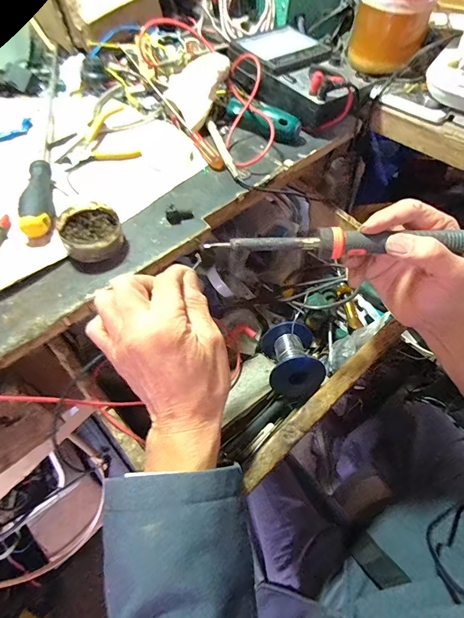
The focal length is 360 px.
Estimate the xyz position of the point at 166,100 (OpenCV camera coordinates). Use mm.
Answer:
(-81, -257, 439)

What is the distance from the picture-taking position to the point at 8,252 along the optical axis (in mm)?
333

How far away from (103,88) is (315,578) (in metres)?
0.681

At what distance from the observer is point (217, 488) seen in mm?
256

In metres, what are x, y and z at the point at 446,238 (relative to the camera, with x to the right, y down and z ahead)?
(0.172, -0.057, 0.287)

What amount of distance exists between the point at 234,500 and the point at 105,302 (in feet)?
0.589

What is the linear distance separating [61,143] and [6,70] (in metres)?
0.180

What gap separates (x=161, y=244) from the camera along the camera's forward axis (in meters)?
0.342

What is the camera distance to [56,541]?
0.765 meters

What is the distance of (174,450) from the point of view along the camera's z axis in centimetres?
26.7

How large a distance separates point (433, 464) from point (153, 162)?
563mm

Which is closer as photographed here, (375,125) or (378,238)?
(378,238)

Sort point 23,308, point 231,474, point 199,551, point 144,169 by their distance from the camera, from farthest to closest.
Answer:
point 144,169
point 23,308
point 231,474
point 199,551

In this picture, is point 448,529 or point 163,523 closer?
point 163,523

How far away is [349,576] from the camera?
0.408 meters

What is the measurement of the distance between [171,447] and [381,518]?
0.339 meters

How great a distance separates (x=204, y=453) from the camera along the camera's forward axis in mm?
268

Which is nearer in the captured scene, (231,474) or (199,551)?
(199,551)

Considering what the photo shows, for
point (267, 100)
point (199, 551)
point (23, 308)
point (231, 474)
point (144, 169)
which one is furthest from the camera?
point (267, 100)

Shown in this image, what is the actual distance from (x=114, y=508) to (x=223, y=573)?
0.087 meters

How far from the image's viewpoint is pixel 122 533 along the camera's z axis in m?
0.247

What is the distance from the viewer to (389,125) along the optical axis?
1.546ft

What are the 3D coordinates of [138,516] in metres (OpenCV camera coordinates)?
(-0.064, 0.143, 0.246)
